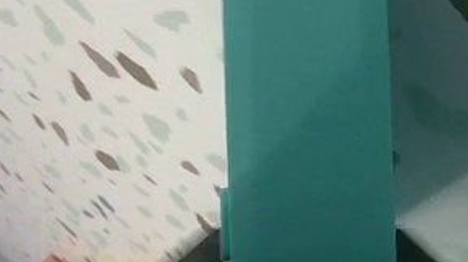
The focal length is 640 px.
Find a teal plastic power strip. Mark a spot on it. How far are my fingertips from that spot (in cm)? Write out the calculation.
Where the fingertips would meet: pixel (305, 242), depth ≈ 14.9 cm
Teal plastic power strip: pixel (311, 208), depth ≈ 11.6 cm
Ahead = object depth - fingertip depth = 11.6 - 14.9 = -3.3 cm
Right of the fingertips ≈ 0.1 cm
Down from the fingertips ≈ -1.0 cm
Distance = √(ahead² + right² + down²) = √((-3.3)² + 0.1² + (-1.0)²) = 3.4 cm
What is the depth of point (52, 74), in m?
0.301
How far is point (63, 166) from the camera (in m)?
0.404
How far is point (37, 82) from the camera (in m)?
0.323
